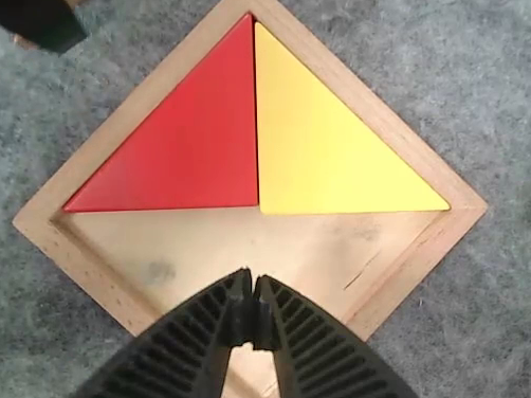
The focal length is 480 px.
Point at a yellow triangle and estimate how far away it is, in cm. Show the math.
Location: (326, 163)
Opposite edges: (261, 210), (354, 113)
Apparent span = sqrt((354 - 261)**2 + (210 - 113)**2) = 134 px
Real span ~ 4.8 cm
Distance from the camera = focal length * real span / apparent span = 480 * 4.8 / 134 = 17.2 cm
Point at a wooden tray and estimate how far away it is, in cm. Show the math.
Location: (143, 260)
Opposite edges: (129, 97), (373, 331)
Apparent span = sqrt((373 - 129)**2 + (331 - 97)**2) = 338 px
Real span ~ 12.1 cm
Distance from the camera = focal length * real span / apparent span = 480 * 12.1 / 338 = 17.2 cm
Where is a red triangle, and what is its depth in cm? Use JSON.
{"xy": [189, 157], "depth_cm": 17.0}
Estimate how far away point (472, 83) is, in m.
0.183
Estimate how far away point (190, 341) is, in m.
0.100
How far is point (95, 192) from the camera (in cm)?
16.9
